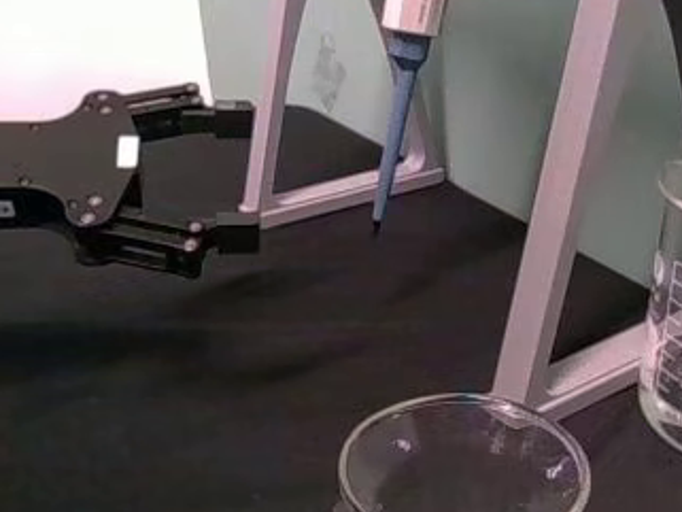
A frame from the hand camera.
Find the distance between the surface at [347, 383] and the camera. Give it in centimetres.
42.3 cm.
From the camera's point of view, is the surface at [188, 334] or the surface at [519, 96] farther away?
The surface at [519, 96].
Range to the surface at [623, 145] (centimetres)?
48.4 cm.
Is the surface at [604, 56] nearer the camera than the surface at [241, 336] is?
Yes.
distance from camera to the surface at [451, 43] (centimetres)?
61.3 cm.
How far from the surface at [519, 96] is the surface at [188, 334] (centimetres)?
26.9 cm.
